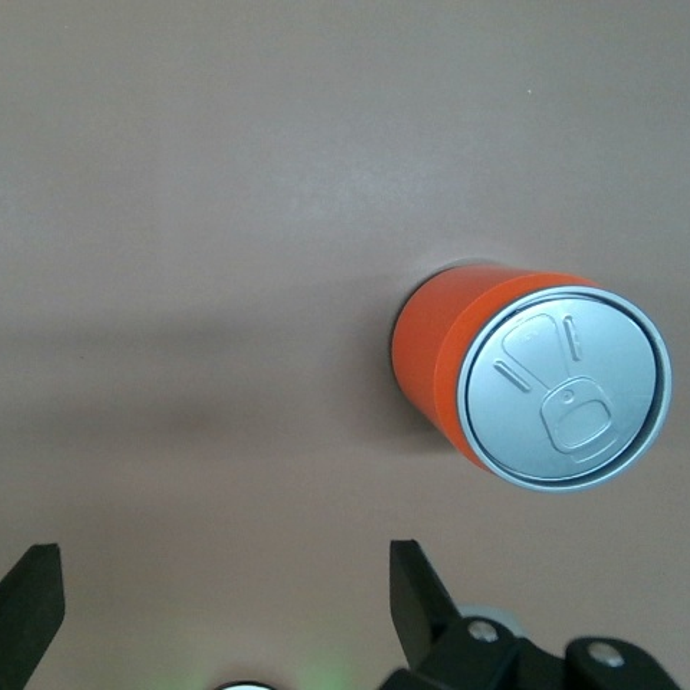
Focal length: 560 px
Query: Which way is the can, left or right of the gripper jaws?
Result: right
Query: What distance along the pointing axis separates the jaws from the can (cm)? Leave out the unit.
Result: 26.4
